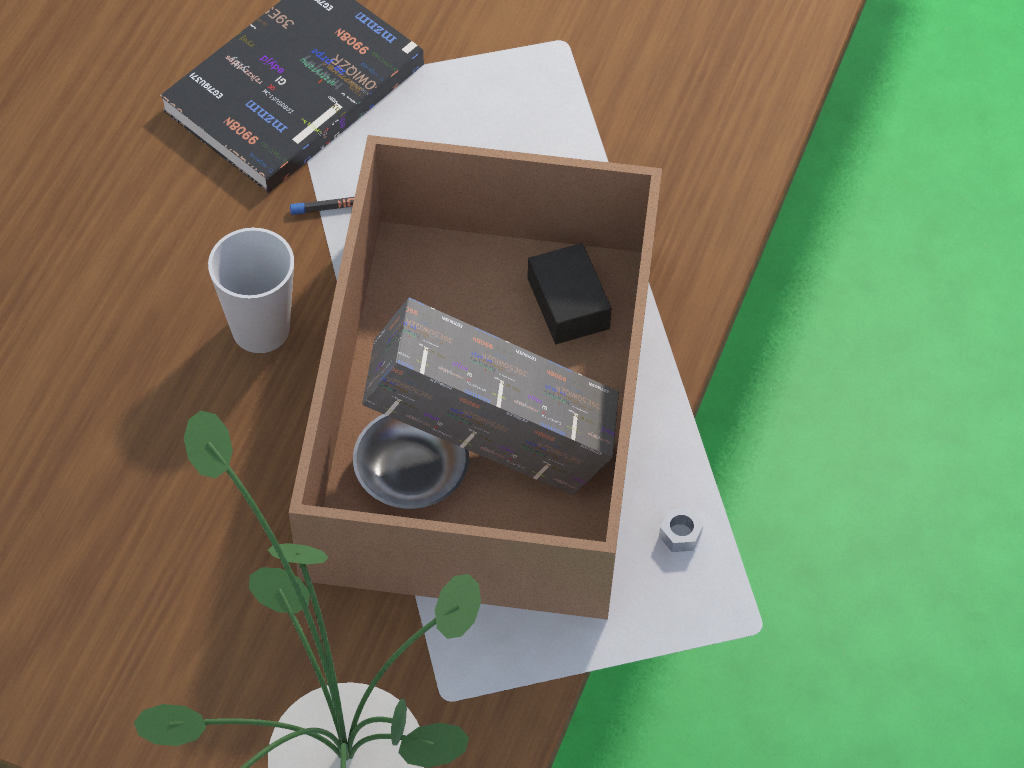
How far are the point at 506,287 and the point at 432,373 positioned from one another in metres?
0.240

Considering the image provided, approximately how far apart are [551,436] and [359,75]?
18.64 inches

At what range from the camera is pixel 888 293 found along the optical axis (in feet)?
9.423

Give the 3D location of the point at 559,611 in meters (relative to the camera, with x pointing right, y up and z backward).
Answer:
(0.039, -0.189, -1.869)

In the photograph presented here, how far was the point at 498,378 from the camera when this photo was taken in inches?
73.00

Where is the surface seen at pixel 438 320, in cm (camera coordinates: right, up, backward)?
(-6.0, 5.2, -185.6)

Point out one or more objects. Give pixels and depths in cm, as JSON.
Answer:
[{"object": "bowl", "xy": [407, 464], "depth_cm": 193.7}, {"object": "nut", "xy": [685, 520], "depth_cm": 191.1}]

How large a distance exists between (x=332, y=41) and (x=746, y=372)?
85.4 centimetres

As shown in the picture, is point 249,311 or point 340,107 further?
point 340,107

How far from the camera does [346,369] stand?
6.435 feet

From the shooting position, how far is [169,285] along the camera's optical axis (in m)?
2.039

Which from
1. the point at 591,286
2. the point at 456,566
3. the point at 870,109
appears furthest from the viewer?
the point at 870,109

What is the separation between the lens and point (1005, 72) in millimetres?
3065

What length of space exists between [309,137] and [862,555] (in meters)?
0.939

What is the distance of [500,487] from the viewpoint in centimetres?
193.1

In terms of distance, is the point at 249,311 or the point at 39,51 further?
the point at 39,51

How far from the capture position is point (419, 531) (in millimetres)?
1781

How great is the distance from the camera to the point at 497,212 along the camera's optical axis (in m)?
2.039
